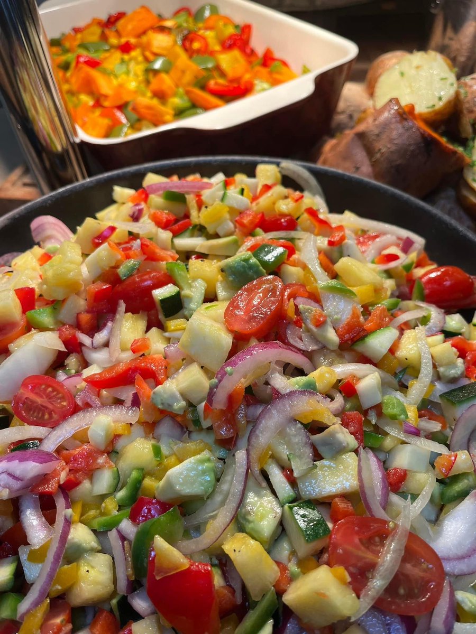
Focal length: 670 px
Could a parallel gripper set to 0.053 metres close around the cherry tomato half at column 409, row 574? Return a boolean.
true
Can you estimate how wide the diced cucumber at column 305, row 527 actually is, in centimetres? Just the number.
1.2
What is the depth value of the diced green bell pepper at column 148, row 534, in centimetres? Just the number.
20.1
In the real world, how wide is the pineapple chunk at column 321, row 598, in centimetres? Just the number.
1.8
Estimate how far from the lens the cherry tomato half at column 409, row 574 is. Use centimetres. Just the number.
20.1
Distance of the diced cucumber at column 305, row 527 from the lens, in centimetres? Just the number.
20.2
